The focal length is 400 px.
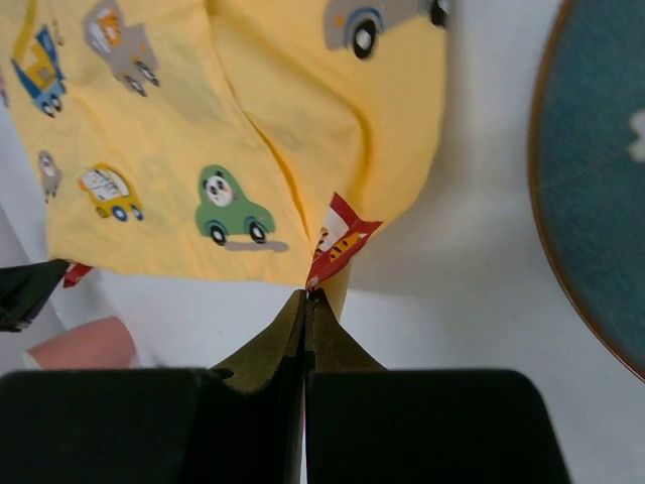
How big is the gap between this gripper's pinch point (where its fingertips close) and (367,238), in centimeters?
4.4

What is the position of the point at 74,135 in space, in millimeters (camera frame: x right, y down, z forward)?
(-235, -102, 370)

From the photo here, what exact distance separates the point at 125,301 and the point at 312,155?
0.381 m

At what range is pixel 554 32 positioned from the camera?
0.134m

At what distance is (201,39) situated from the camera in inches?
8.70

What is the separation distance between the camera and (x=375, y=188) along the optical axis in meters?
0.194

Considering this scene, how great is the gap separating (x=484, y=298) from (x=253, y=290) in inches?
6.99

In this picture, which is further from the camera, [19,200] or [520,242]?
[19,200]

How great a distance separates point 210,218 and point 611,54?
0.817 ft

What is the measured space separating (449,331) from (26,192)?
0.620 m

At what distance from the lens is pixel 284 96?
8.16 inches

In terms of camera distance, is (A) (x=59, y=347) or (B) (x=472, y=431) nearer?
(B) (x=472, y=431)

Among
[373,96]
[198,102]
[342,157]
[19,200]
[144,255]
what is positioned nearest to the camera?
[373,96]

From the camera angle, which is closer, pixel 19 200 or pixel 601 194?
pixel 601 194

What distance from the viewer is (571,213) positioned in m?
0.141

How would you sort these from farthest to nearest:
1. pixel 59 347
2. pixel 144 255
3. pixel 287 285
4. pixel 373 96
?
pixel 59 347, pixel 144 255, pixel 287 285, pixel 373 96

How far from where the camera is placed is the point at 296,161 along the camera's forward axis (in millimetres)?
226

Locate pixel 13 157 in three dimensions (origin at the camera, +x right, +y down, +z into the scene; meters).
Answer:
(-0.428, -0.120, 0.541)

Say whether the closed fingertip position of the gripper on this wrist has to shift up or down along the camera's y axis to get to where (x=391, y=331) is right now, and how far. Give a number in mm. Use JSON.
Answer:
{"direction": "down", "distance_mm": 33}

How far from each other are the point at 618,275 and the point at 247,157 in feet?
0.642

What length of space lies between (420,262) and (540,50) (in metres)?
0.107

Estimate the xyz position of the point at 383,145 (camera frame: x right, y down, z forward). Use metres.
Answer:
(0.028, -0.046, 0.186)

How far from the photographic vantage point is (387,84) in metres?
0.175

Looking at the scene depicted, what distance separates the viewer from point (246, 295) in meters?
0.320

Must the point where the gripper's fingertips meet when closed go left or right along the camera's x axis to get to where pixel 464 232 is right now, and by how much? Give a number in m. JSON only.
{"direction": "right", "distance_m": 0.071}

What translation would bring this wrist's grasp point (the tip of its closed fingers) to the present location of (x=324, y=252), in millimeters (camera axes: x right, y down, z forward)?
(5, -16, 17)

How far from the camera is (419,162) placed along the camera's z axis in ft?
0.598
